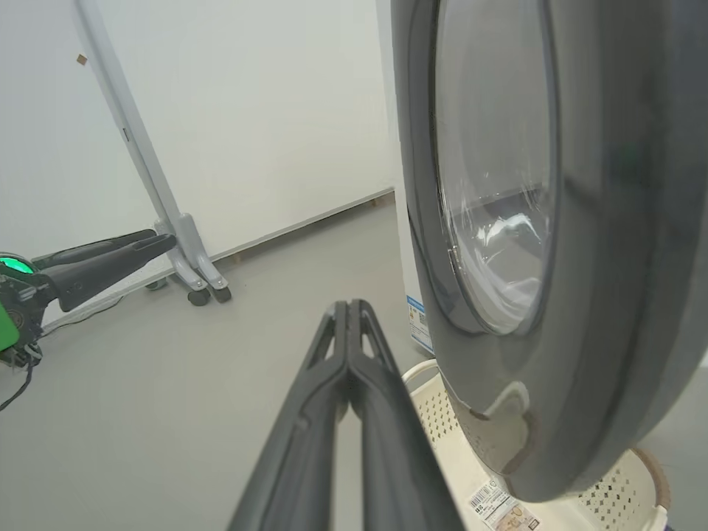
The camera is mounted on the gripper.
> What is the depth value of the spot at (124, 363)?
0.935 meters
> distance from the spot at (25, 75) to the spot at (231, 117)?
0.482 meters
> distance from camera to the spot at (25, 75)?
0.795 meters
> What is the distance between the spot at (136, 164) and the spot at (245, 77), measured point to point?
0.399 meters
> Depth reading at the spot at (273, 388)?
0.772 meters
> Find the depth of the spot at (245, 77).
1.040 meters
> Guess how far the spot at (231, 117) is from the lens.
1.080 meters
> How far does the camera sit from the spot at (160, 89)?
0.959 meters
